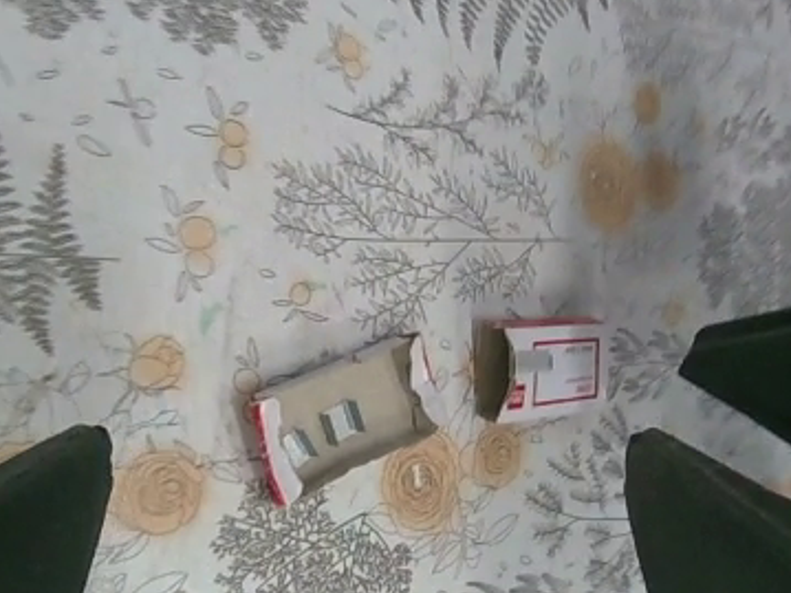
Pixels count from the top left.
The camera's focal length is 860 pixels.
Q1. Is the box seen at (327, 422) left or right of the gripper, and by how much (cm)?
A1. Left by 1.6 cm

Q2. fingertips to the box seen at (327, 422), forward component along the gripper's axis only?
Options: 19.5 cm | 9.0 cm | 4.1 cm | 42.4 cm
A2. 9.0 cm

